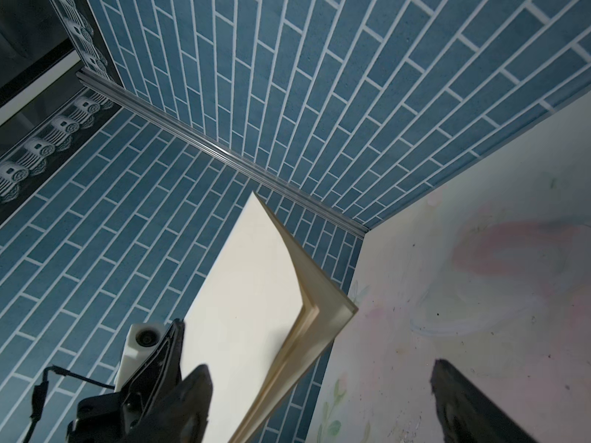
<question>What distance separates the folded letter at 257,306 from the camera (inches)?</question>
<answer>5.0 in</answer>
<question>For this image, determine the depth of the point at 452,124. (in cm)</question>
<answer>44.8 cm</answer>
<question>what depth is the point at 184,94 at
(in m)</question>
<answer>0.705 m</answer>
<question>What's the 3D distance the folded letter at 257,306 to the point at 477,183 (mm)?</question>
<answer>454 mm</answer>
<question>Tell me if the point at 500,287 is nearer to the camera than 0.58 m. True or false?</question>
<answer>True</answer>
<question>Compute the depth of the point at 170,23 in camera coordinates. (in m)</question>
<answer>0.547 m</answer>
